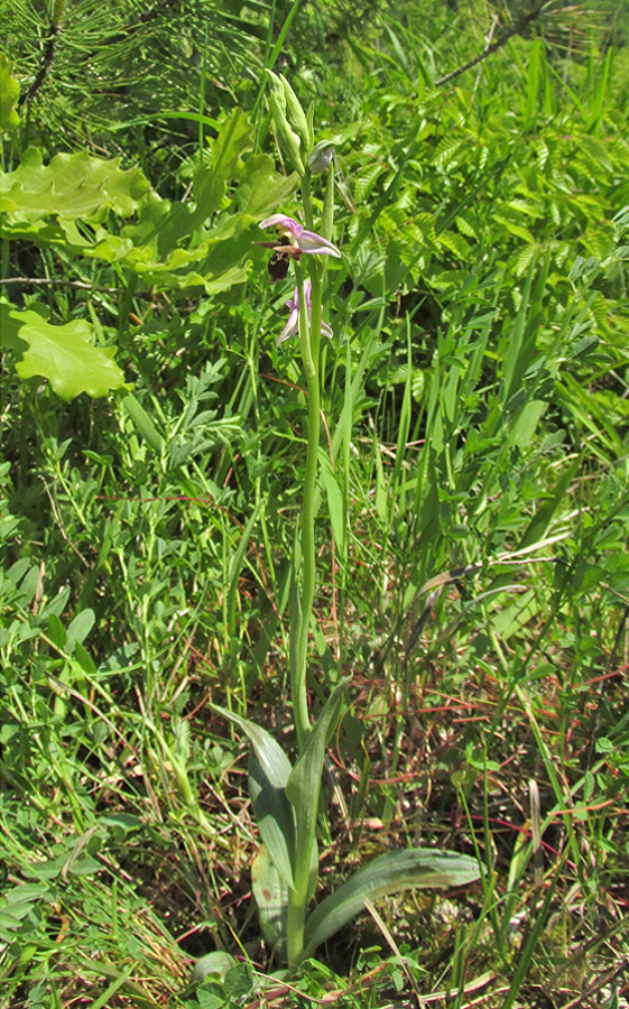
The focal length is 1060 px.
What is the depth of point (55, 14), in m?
0.550
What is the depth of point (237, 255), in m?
0.553
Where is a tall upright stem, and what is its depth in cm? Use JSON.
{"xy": [308, 499], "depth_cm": 35.9}
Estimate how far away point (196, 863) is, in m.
0.456
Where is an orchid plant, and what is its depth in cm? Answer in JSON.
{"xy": [271, 765], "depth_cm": 42.2}
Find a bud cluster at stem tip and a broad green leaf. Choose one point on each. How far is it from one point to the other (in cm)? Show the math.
Bud cluster at stem tip: pixel (289, 122), depth: about 35.8 cm
Broad green leaf: pixel (311, 785), depth: about 38.9 cm
Difference in the image plane: about 23.2 cm
Depth difference = 38.9 - 35.8 = 3.1 cm
Total distance = sqrt(difference in the image plane^2 + depth difference^2) = sqrt(23.2^2 + 3.1^2) = 23.4 cm
